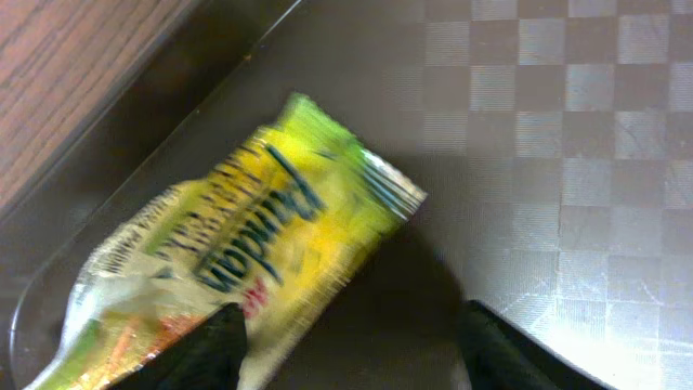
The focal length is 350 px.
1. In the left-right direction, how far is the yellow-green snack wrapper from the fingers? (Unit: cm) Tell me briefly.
It comes to 2.4 cm to the left.
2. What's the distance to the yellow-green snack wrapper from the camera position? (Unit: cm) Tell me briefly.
About 9.5 cm from the camera.
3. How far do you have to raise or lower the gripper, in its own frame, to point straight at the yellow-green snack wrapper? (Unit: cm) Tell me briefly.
Roughly 2.0 cm up.
